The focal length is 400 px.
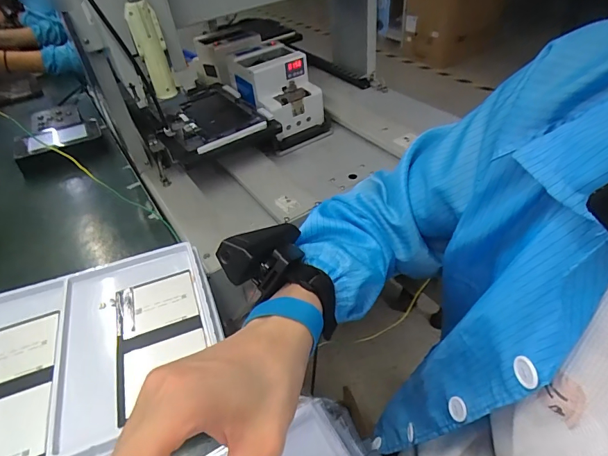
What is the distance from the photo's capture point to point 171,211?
722mm

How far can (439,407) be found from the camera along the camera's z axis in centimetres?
38.2

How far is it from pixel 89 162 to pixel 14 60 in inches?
34.92

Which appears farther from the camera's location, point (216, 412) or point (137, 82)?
point (137, 82)

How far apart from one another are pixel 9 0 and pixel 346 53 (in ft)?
6.31

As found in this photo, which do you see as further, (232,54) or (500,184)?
(232,54)

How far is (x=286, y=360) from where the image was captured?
0.24 metres

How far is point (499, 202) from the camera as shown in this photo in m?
0.28

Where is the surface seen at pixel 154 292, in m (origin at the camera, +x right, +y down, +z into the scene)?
(-0.184, 0.079, 0.493)

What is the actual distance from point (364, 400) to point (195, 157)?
2.872 ft

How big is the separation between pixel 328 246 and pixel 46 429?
1.014ft

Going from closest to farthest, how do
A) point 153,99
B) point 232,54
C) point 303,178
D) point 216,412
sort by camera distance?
point 216,412, point 153,99, point 303,178, point 232,54

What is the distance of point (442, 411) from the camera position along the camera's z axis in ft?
1.25

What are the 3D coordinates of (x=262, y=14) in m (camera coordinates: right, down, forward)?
(-0.132, -0.682, 1.260)

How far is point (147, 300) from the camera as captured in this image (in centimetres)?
48.3

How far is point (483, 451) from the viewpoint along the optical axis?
0.40 metres

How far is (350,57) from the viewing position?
1.12 meters

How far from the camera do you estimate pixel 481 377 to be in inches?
12.46

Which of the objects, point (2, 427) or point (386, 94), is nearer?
point (2, 427)

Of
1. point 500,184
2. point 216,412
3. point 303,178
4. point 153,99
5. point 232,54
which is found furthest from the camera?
point 232,54

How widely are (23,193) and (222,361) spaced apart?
79.8 cm

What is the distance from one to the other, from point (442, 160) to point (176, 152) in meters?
0.54

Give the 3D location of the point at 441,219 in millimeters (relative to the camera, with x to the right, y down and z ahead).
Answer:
(122, -8, 356)
